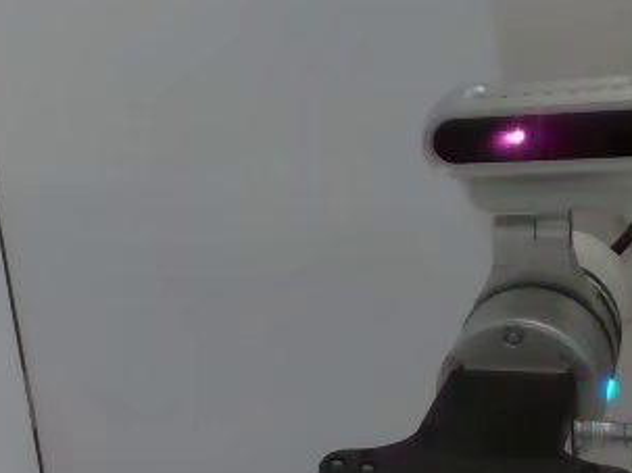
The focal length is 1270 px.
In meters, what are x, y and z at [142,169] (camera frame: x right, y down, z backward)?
(-0.127, -0.049, -0.929)

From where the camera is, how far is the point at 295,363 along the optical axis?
0.926m

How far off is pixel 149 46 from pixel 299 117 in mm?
123

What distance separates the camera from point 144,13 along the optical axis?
3.028 feet

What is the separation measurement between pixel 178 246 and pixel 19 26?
203 mm

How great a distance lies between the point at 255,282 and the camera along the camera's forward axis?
92.6 cm

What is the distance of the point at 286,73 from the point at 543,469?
1.771ft

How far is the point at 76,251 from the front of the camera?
936 mm

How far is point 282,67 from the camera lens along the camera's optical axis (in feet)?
3.007

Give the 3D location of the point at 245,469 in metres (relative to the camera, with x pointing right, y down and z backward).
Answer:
(-0.052, 0.171, -0.934)

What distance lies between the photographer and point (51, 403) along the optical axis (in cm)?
94.4

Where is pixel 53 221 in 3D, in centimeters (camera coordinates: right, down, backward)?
(-19.6, -1.1, -93.6)

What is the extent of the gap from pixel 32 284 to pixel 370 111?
282mm

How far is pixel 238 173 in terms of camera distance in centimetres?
92.2

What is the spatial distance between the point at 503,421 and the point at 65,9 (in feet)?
1.946

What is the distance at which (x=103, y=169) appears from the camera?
3.055 feet

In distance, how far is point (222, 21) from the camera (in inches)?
36.17

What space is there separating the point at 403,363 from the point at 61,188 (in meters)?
0.282
